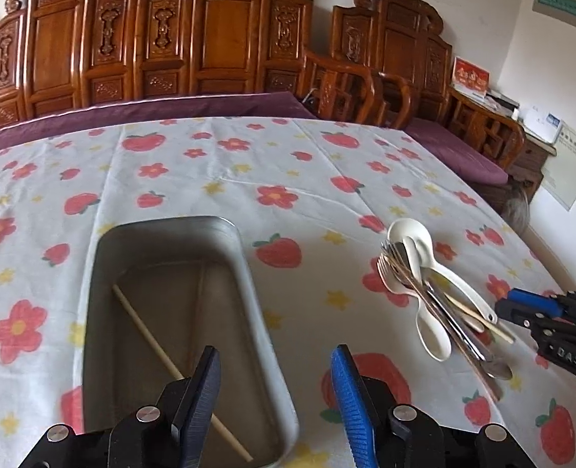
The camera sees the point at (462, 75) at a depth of one hundred forty-one centimetres.
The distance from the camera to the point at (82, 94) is ninety-six centimetres.
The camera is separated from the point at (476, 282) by thirty-six centimetres.
